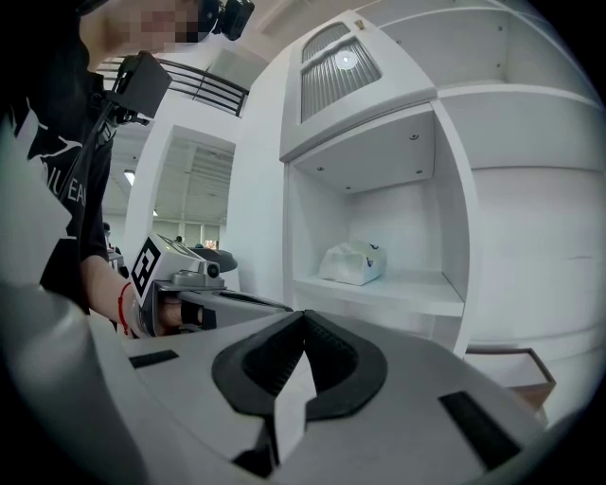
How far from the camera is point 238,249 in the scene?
1.124 m

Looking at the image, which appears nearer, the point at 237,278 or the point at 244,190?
the point at 237,278

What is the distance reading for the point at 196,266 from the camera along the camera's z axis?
0.150 metres

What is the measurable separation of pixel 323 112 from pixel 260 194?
0.775 m

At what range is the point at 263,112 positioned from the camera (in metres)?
1.026

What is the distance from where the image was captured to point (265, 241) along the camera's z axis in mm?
826

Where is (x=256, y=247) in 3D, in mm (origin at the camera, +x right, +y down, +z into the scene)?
(-318, 43, 907)

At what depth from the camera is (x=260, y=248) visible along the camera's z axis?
0.864 m

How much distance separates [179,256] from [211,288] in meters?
0.052

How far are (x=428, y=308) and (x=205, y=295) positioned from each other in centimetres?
22.9

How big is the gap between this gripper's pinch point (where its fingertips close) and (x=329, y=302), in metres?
0.277

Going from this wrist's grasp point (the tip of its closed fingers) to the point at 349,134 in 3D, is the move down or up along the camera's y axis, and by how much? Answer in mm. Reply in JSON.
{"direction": "up", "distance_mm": 222}

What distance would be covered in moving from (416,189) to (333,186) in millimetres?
224

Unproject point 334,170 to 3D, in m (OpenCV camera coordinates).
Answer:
(0.066, -0.156, 0.292)

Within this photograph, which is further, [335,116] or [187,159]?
[187,159]

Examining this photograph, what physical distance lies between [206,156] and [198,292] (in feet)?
8.282

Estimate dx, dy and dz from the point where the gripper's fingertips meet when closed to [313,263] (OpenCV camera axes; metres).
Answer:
(0.027, -0.002, 0.209)

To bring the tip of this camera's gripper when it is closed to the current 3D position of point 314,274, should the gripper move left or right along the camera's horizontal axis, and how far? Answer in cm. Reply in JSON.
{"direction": "right", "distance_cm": 2.9}

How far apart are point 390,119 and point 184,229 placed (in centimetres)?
641.6

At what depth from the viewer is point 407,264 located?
0.325 metres

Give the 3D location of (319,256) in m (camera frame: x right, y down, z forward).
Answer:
(0.034, 0.035, 0.330)

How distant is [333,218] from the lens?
1.248 ft

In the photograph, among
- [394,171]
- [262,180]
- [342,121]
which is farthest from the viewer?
[262,180]

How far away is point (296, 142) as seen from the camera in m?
0.247

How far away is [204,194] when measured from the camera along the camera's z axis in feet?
9.909

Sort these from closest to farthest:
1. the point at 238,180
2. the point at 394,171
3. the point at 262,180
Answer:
the point at 394,171, the point at 262,180, the point at 238,180
